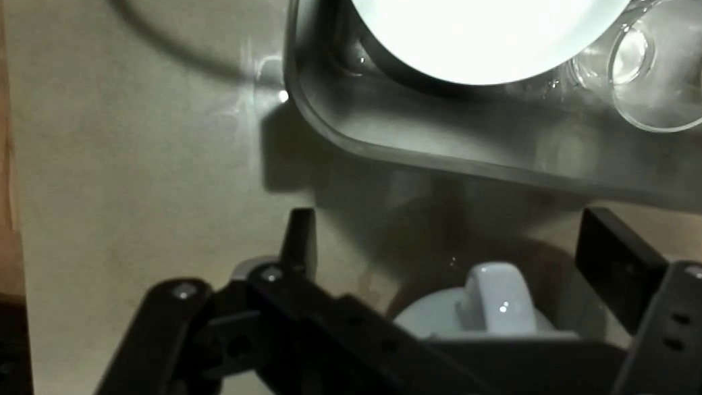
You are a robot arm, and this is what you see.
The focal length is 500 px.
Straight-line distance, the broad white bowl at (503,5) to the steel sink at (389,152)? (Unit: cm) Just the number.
13.1
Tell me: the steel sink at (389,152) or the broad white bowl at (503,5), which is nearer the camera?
steel sink
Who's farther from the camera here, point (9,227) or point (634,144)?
point (9,227)
